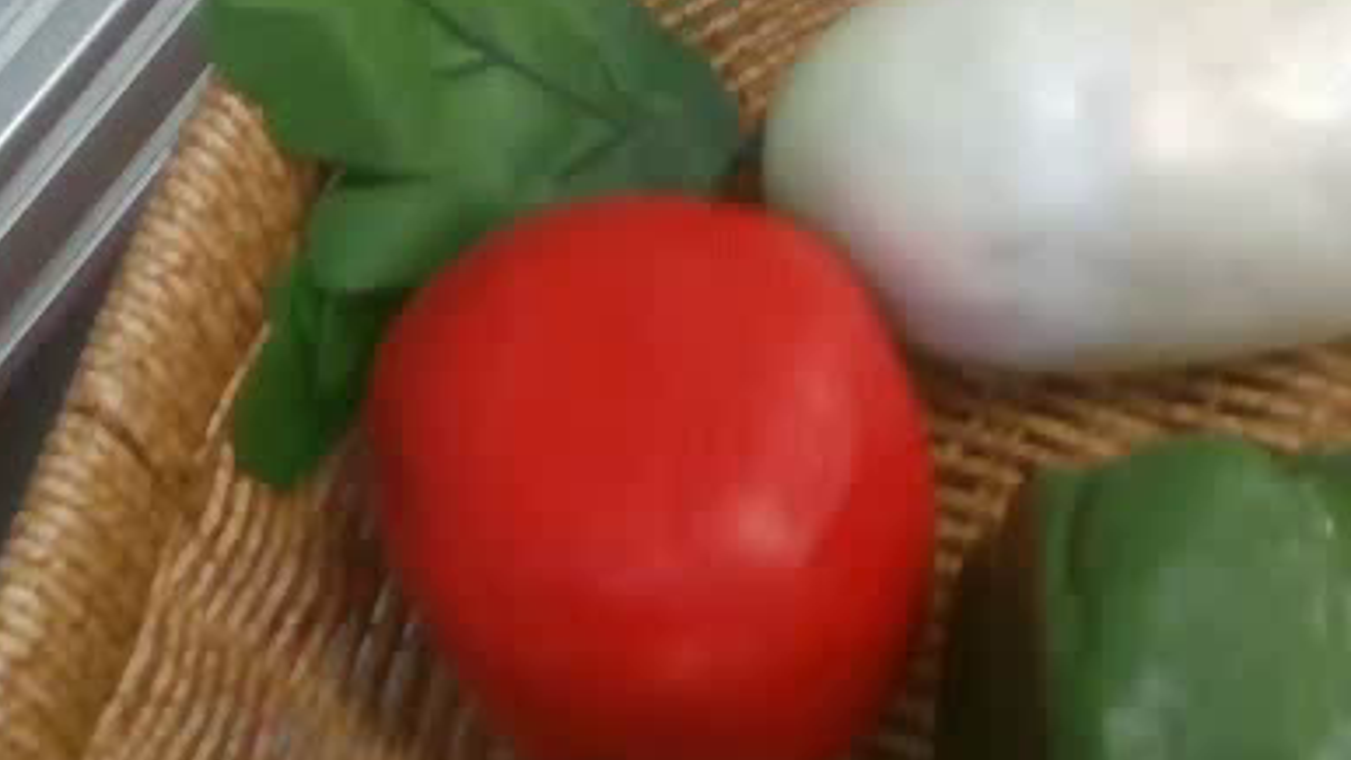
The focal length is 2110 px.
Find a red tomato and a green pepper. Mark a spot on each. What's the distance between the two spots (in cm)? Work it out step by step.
Red tomato: pixel (656, 457), depth: about 23.9 cm
Green pepper: pixel (1254, 684), depth: about 21.8 cm
Offset in the image plane: about 6.6 cm
Depth offset = 23.9 - 21.8 = 2.1 cm
Total distance = sqrt(offset in the image plane^2 + depth offset^2) = sqrt(6.6^2 + 2.1^2) = 6.9 cm
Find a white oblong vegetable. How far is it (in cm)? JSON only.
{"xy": [1300, 131], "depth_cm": 26.3}
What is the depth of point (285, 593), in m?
0.27
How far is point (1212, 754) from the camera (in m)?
0.21
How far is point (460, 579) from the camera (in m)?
0.24
